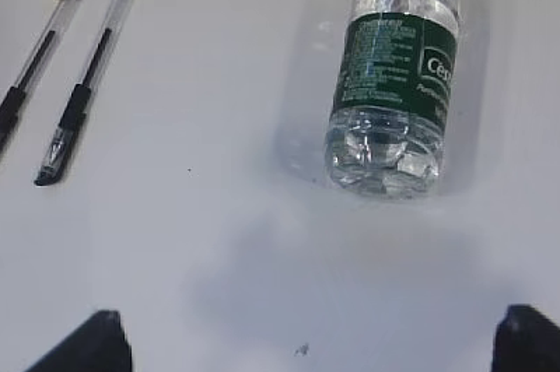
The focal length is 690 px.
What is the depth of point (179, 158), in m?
0.413
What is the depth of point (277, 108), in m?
0.411
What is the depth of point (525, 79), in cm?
38.5
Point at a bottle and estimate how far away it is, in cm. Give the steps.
Location: (392, 88)
Edges: (346, 33), (455, 47)
Apparent span = sqrt((455 - 346)**2 + (47 - 33)**2) = 110 px
Actual span ~ 5.7 cm
Distance = focal length * actual span / apparent span = 690 * 5.7 / 110 = 35.8 cm
